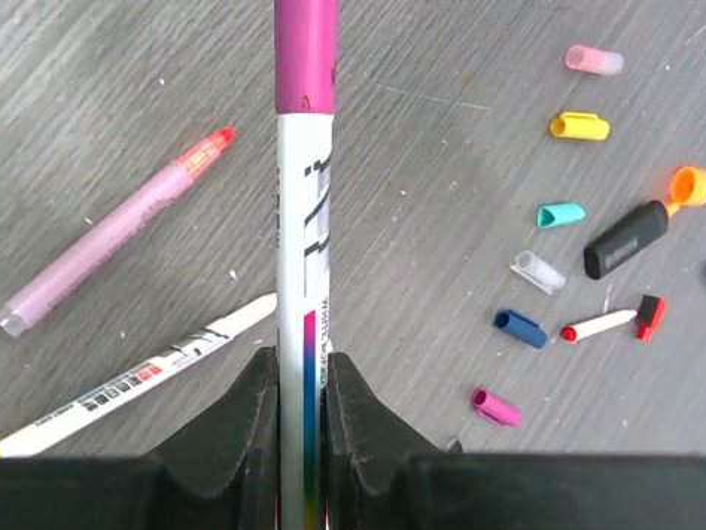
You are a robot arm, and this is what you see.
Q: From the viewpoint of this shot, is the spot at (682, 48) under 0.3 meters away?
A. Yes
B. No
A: B
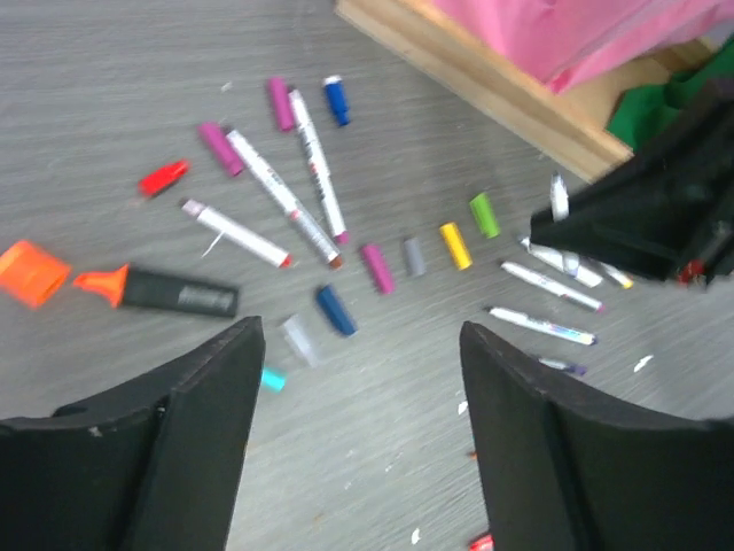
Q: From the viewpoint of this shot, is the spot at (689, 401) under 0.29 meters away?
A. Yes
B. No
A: B
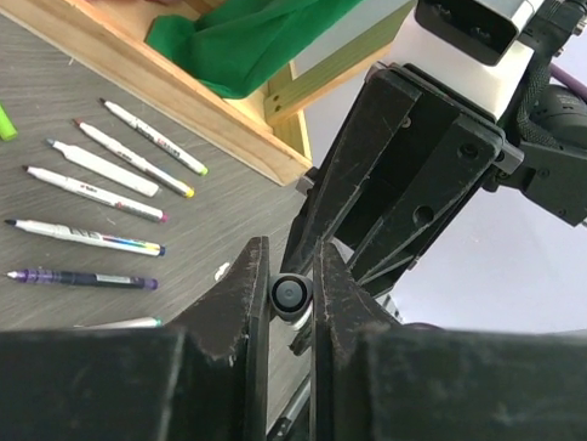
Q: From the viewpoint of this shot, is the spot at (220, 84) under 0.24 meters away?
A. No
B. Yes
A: A
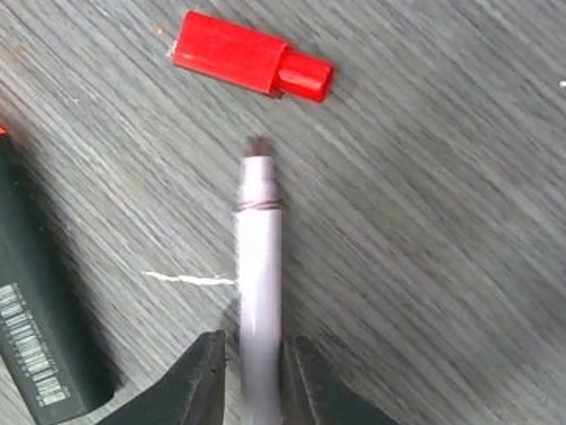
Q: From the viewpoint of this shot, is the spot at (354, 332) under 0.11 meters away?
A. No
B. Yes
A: A
